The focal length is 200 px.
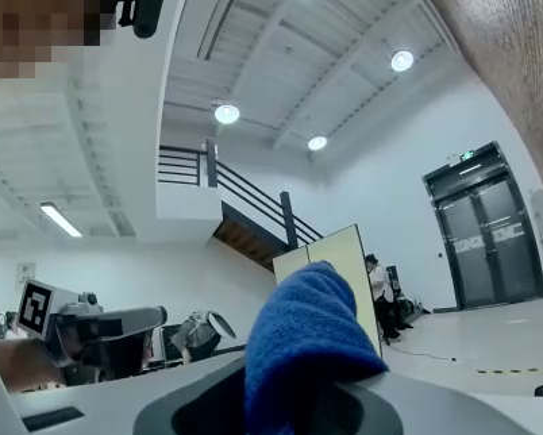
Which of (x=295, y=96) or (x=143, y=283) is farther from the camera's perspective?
(x=295, y=96)

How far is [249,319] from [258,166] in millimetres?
4171

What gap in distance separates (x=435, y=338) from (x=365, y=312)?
1.67 meters

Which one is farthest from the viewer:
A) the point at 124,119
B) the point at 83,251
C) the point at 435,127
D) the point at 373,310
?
the point at 435,127

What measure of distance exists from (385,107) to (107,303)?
8113 millimetres

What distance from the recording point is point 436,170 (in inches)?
160.03

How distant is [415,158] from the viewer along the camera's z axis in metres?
4.52

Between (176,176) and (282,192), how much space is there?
7.286ft

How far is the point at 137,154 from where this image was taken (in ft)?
5.69

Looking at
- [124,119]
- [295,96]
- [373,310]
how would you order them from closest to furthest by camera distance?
[124,119], [373,310], [295,96]

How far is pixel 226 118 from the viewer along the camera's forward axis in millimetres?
4563

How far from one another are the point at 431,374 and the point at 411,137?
17.293 feet

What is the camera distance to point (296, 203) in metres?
6.09

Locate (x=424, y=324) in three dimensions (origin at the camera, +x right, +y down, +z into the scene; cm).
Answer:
(307.6, 201.1, 309.0)

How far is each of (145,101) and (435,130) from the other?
18.783 feet

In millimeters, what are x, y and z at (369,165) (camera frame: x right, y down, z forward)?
(2800, -1567, 5605)

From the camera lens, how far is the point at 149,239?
12.135 feet

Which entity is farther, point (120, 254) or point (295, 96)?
point (295, 96)

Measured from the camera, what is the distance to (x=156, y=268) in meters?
3.78

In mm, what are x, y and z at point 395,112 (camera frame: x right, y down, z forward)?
(3340, -2995, 4970)

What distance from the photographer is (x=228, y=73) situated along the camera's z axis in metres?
4.42

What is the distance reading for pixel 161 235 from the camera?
142.63 inches

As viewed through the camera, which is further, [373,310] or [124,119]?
[373,310]
